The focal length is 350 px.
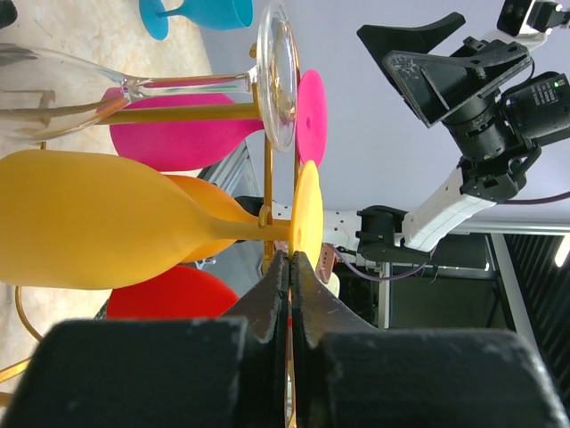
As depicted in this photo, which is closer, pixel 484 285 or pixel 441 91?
pixel 441 91

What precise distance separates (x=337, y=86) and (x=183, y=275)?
2.076ft

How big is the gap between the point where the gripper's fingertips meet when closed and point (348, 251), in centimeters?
58.5

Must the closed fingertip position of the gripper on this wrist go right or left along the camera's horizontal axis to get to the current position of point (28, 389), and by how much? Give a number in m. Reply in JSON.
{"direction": "left", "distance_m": 0.024}

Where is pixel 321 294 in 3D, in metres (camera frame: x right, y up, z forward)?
(0.009, -0.022, 0.096)

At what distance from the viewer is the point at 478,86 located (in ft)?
1.035

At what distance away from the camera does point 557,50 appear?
0.640 metres

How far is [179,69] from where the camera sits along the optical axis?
66.8 centimetres

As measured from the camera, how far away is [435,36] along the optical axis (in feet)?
1.282

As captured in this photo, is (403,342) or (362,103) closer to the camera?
(403,342)

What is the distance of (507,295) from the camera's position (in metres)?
4.013

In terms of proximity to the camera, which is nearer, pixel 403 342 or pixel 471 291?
pixel 403 342

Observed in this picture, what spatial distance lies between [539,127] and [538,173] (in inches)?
21.96

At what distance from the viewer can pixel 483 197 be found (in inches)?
18.20

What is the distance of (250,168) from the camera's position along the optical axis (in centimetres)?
101.7

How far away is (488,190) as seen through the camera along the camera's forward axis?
1.471ft

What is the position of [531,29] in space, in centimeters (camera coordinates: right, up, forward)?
(23.7, 18.1, 33.8)

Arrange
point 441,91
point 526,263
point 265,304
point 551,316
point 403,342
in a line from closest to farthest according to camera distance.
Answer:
point 403,342, point 265,304, point 441,91, point 551,316, point 526,263

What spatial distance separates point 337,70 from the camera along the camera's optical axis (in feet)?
2.522

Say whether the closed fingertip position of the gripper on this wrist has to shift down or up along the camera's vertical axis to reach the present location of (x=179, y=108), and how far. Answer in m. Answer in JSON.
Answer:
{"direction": "up", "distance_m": 0.090}

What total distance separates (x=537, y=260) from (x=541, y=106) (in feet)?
13.952

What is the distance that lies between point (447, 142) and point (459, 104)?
21.34 inches

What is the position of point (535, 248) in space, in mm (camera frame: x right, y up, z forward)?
(2736, -376, 3828)

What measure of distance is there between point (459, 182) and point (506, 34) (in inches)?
7.73

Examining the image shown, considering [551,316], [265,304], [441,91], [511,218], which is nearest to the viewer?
[265,304]

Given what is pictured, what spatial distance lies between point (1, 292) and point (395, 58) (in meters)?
0.461

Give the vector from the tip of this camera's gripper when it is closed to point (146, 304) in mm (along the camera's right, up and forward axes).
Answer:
(-122, -57, 143)
